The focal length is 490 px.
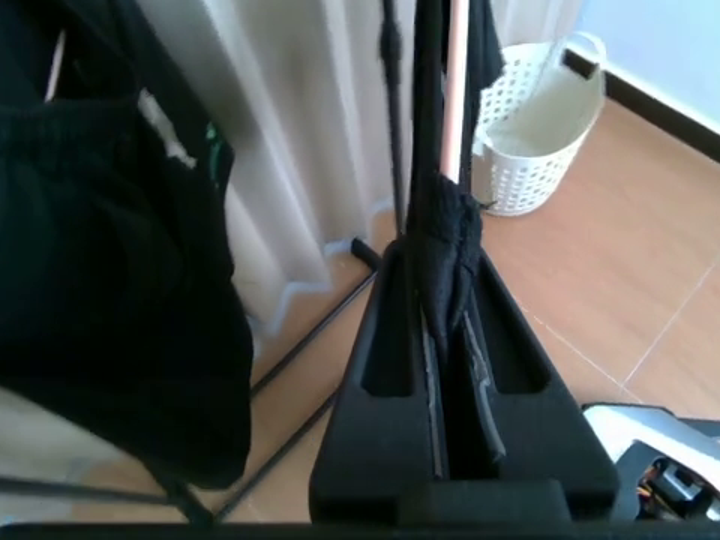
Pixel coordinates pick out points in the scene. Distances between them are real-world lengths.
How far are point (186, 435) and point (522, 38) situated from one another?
4.618ft

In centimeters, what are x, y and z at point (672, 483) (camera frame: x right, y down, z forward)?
(65.6, 45.0, 96.4)

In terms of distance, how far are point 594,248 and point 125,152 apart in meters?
1.35

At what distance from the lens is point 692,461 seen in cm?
90.6

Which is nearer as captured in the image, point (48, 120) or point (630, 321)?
point (48, 120)

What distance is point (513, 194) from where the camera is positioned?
53.30 inches

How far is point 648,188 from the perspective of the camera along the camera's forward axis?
1.49 meters

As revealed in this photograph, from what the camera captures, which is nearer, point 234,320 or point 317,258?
point 234,320

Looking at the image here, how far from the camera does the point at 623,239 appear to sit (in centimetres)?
142.1

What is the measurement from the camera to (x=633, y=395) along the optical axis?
121.3cm

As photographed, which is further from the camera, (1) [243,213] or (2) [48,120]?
(1) [243,213]

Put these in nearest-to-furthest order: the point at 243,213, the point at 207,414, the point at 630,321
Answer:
the point at 207,414 < the point at 243,213 < the point at 630,321

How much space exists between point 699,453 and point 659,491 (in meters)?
0.13

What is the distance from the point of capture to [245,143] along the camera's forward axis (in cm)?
89.2

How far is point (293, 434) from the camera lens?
4.160 ft

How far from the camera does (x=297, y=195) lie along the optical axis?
113.1cm

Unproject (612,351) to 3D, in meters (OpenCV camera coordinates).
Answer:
(0.688, 0.223, 1.271)

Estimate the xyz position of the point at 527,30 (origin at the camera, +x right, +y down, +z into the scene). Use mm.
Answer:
(492, -704, 1392)

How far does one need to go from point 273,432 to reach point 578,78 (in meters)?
1.28

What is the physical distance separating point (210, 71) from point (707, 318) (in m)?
1.37

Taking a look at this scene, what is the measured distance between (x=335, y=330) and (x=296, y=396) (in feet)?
0.69

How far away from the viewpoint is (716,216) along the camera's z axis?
4.640 ft

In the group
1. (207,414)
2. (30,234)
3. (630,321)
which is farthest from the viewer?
(630,321)
